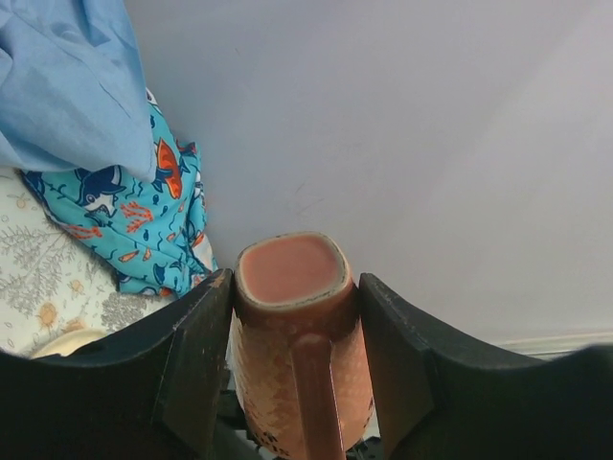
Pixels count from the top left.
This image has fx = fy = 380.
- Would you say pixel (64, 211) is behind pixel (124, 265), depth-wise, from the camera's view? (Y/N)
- N.
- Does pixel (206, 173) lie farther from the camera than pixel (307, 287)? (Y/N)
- Y.
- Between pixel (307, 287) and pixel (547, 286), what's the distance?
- 82.3 cm.
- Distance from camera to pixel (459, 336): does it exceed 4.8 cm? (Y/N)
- Y.
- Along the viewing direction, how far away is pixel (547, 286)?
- 77.3 cm.
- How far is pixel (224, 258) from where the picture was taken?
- 80.7 cm.
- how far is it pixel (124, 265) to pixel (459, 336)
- 42.3 cm.
